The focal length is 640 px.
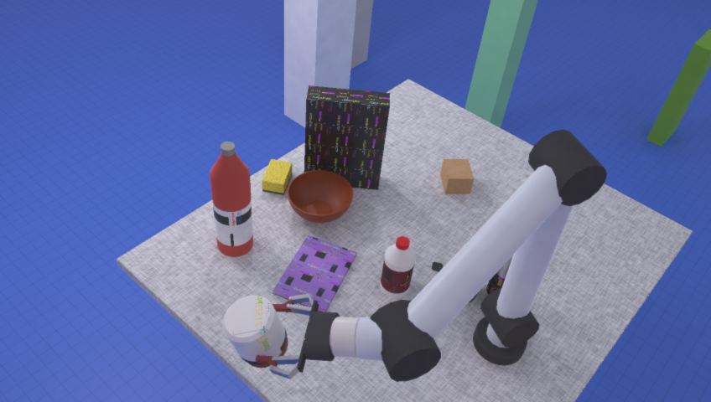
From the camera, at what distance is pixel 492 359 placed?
4.538ft

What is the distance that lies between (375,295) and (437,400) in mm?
290

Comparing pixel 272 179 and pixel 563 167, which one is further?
pixel 272 179

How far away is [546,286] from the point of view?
1.564 metres

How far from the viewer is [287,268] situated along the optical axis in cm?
152.8

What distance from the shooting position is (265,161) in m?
2.880

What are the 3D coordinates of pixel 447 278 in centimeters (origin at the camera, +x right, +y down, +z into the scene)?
(14.4, 12.2, 100.9)

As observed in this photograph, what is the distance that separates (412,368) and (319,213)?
743 mm

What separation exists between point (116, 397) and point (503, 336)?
1314mm

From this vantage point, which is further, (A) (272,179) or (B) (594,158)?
(A) (272,179)

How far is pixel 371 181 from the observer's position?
1.741 m

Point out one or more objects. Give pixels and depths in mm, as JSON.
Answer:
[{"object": "sponge", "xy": [277, 177], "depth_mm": 1710}, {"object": "bottle", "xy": [231, 203], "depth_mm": 1427}, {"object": "box", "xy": [456, 177], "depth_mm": 1737}]

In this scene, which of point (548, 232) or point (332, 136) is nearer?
point (548, 232)

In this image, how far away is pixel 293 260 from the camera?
5.072 feet

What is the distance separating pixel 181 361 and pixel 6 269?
78.1 cm

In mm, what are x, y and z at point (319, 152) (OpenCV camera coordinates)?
(-93, -128, 1678)

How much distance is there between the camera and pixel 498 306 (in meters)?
1.329

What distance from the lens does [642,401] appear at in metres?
2.156
